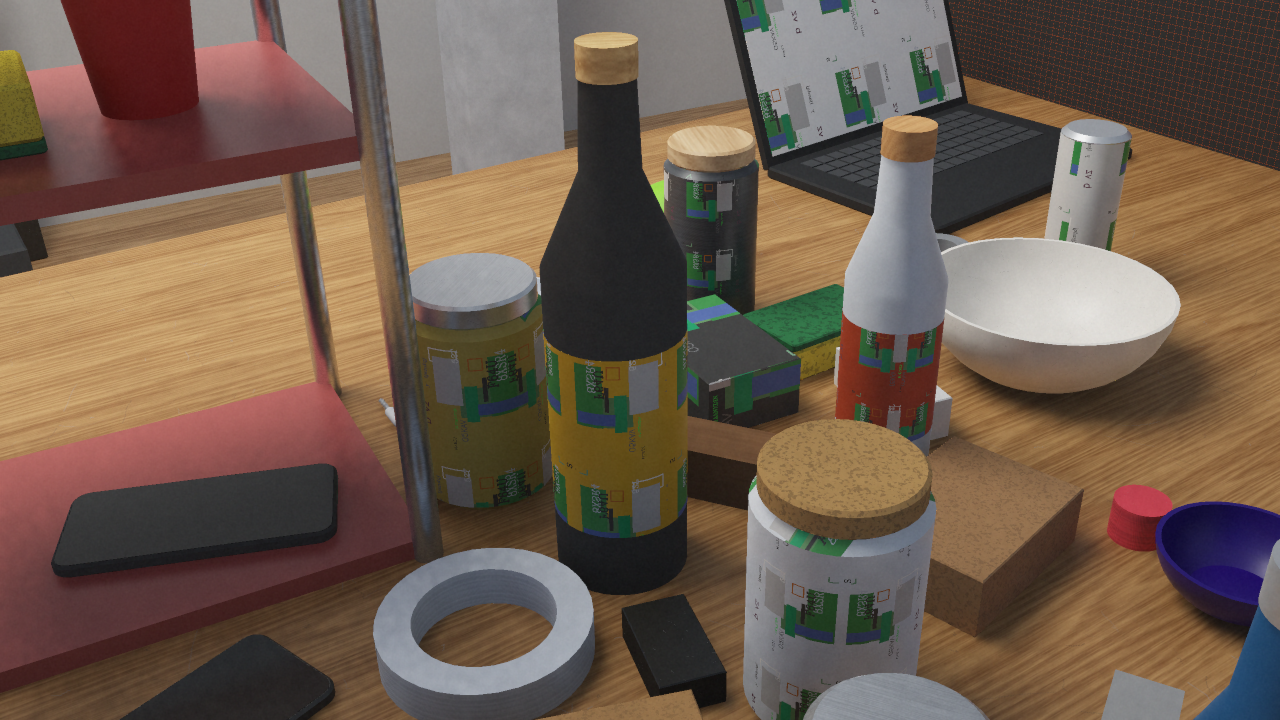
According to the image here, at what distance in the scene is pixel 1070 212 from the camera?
96.9 cm

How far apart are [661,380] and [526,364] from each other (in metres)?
0.121

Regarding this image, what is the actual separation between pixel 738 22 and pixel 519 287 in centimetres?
61.5

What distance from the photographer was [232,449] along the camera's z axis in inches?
31.27

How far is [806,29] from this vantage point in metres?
1.268

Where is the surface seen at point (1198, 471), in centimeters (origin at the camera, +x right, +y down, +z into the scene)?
(35.7, 7.1, 77.3)

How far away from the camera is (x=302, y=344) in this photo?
3.110 ft

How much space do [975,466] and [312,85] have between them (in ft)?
1.435

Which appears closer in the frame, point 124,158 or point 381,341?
point 124,158

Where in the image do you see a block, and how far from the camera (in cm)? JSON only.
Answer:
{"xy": [673, 650], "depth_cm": 60.8}

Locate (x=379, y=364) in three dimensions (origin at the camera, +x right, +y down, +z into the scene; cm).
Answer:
(-19.8, 0.3, 91.7)

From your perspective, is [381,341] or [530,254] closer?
[381,341]

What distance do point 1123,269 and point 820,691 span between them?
50.2cm

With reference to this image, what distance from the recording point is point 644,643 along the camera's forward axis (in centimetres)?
61.3

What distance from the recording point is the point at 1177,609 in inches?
25.94

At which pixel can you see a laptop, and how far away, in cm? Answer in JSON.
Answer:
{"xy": [866, 79], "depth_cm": 132.1}

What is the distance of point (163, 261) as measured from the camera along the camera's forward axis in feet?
3.586

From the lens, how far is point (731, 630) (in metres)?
0.651

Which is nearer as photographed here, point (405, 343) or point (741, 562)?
point (405, 343)
